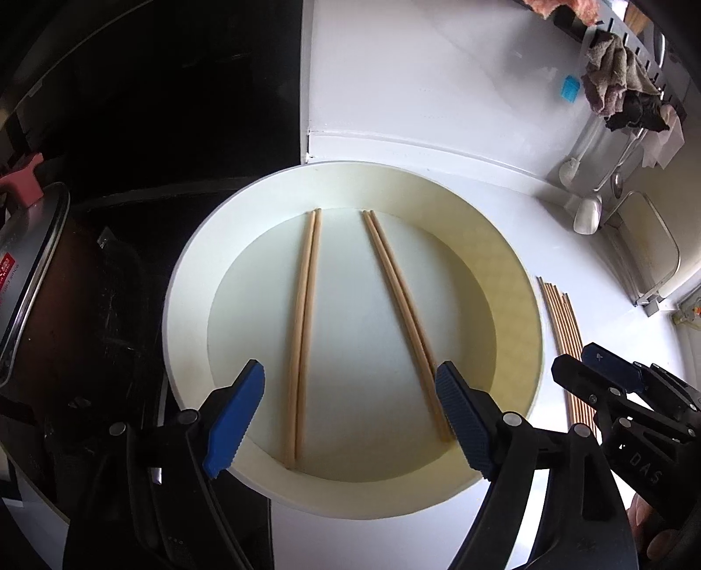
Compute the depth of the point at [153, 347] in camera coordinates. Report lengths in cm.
18.9 cm
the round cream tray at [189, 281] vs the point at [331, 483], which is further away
The round cream tray at [189, 281]
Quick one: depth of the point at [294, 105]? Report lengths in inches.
9.5 in
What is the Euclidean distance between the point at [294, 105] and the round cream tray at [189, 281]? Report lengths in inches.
8.5 in
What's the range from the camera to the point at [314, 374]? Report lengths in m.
0.198 m
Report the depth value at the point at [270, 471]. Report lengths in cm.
14.0 cm
